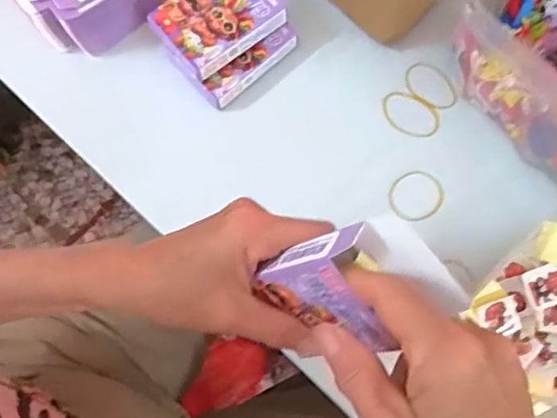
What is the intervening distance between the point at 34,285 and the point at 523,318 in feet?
1.089

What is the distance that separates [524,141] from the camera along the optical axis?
0.455 m

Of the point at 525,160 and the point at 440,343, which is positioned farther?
the point at 525,160

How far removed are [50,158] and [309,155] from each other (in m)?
0.834

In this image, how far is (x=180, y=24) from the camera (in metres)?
0.450

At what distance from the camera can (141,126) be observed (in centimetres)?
50.7

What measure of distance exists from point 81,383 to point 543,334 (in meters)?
0.377

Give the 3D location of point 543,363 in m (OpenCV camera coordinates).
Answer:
(0.194, 0.113, 0.408)

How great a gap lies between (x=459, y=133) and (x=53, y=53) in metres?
0.352

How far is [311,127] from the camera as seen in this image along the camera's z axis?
486mm

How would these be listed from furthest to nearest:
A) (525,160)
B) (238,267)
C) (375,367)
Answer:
(525,160)
(238,267)
(375,367)

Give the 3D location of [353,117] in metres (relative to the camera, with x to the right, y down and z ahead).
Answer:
(0.064, -0.078, 0.480)

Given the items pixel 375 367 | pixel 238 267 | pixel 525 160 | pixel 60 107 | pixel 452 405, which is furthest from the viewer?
pixel 60 107

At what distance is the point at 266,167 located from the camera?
0.494 m

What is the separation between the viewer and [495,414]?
200 millimetres

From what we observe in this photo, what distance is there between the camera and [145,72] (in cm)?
49.5

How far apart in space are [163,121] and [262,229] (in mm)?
252

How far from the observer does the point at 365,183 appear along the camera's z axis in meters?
0.474

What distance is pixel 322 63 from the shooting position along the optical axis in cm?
48.6

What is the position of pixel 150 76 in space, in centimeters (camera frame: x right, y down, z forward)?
(-11.1, -11.5, 49.6)

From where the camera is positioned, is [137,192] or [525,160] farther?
[137,192]

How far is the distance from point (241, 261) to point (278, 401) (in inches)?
12.56

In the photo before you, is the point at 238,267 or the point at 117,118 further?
the point at 117,118
